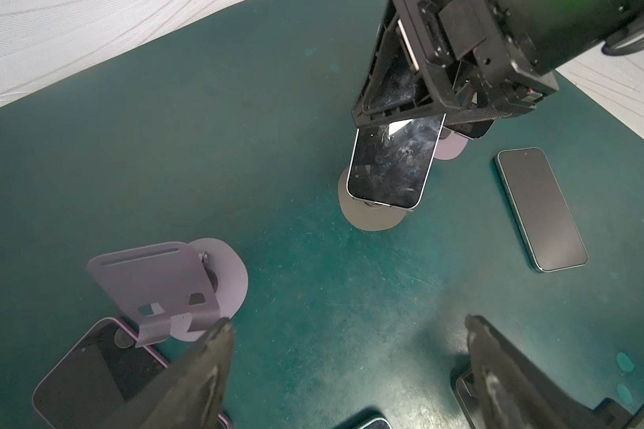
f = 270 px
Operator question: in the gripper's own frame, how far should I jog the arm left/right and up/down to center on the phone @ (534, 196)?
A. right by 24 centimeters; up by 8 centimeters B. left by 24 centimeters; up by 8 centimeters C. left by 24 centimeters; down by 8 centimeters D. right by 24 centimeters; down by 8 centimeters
D
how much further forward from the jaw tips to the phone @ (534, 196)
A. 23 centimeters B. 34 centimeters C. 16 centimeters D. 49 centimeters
A
